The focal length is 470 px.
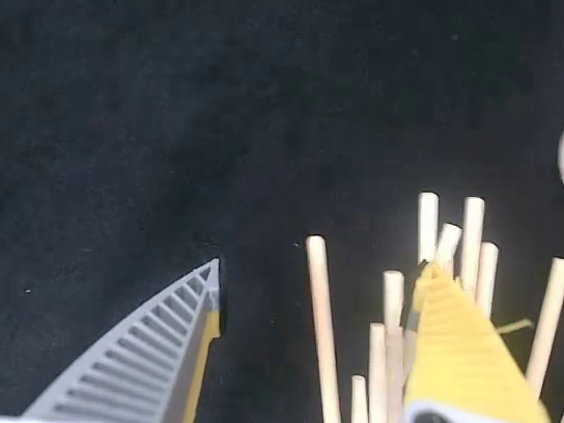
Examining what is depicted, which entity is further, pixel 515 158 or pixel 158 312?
pixel 515 158

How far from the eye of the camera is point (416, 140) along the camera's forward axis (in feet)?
0.567

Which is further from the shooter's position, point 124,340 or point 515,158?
point 515,158

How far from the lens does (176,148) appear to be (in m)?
0.167

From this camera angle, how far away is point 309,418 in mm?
167

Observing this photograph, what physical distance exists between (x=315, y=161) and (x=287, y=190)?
15 mm

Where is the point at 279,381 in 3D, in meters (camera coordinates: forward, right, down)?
(0.167, -0.001, 0.060)

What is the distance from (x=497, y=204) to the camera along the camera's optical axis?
0.571 ft

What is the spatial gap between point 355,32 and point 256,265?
92mm

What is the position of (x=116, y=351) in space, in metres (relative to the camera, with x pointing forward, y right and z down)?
(0.093, -0.033, 0.028)

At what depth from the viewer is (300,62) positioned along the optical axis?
0.561 feet

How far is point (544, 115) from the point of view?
0.176 m

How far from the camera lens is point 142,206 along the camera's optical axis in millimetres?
165

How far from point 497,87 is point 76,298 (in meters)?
0.169

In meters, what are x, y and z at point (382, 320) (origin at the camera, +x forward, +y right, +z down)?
(0.170, 0.036, 0.039)

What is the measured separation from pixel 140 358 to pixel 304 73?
0.384 feet

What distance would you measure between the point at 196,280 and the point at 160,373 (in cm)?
3.1

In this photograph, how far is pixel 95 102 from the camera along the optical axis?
0.166 m

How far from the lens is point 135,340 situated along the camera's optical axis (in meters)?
0.097

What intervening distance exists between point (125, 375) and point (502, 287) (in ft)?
0.455

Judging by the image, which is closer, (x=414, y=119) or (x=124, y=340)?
(x=124, y=340)
